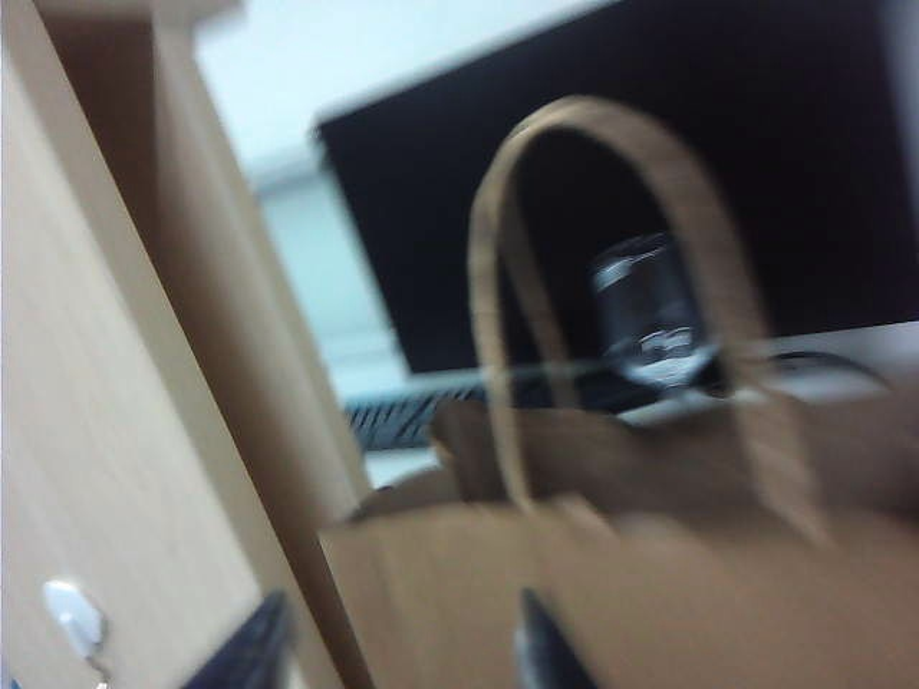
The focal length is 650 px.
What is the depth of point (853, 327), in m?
0.554
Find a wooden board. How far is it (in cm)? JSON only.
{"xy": [86, 404], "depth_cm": 21.4}
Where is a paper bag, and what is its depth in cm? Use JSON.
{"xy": [645, 587], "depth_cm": 18.7}
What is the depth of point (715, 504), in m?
0.185
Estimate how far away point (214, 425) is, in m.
0.214
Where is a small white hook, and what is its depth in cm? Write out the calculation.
Position in the image: (71, 615)
Opposite edges: (53, 580), (100, 649)
Size in pixels = sqrt((100 - 53)^2 + (649 - 580)^2) = 83 px
Actual size: about 3.6 cm
Depth = focal length * actual size / size in pixels = 650 * 3.6 / 83 = 28.2 cm
